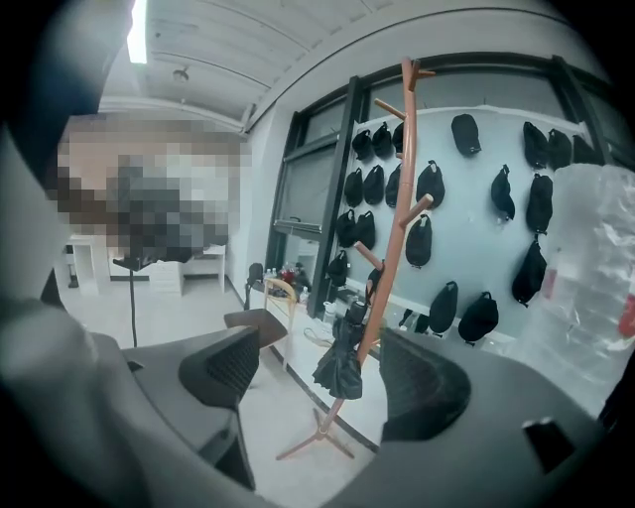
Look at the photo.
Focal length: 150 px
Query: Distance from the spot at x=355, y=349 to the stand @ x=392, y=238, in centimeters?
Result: It comes to 31.0 centimeters.
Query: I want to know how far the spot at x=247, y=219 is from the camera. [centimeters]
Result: Around 158.5 centimeters.
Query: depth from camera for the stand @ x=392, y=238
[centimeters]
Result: Depth: 32.0 centimeters.
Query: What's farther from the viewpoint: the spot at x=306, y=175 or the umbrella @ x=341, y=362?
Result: It's the spot at x=306, y=175.
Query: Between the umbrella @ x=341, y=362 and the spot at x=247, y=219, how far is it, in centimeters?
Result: Approximately 166.5 centimeters.
